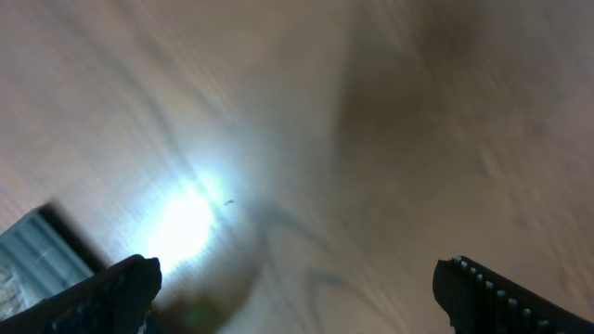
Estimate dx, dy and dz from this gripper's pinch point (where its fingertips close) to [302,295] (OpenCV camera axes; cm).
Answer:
(0.4, 10.9, 24.0)

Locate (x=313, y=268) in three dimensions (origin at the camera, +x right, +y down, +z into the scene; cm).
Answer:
(1.5, 11.2, 33.2)

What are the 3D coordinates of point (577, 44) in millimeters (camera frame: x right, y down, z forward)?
(291, -128, 313)

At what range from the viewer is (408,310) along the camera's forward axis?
1.118ft

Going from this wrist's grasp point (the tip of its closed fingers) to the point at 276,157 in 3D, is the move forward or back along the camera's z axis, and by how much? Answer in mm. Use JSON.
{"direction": "forward", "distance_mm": 222}

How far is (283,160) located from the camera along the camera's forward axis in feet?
1.043

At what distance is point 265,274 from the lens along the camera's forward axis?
13.05 inches

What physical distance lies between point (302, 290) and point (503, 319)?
0.951 feet

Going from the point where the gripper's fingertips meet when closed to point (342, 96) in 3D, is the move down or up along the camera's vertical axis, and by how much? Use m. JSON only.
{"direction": "up", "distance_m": 0.107}

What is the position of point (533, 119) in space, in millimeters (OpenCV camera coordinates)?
(251, -52, 320)

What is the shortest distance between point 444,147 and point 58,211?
41.6cm

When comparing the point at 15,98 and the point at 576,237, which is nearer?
the point at 15,98

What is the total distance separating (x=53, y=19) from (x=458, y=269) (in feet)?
1.303

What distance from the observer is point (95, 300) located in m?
0.067

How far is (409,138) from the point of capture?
319 millimetres

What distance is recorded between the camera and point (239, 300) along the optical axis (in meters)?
0.334

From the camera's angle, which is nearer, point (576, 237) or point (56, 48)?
point (56, 48)

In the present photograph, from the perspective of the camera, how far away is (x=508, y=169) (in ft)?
1.068

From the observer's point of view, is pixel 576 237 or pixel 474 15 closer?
pixel 474 15

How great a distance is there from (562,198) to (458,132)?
0.143m

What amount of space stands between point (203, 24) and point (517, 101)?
33.6cm

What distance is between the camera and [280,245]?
32.8cm

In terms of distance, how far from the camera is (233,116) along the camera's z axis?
1.021ft

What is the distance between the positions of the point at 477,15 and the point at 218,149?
0.988 feet

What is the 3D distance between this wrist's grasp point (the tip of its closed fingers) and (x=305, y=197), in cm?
22.8
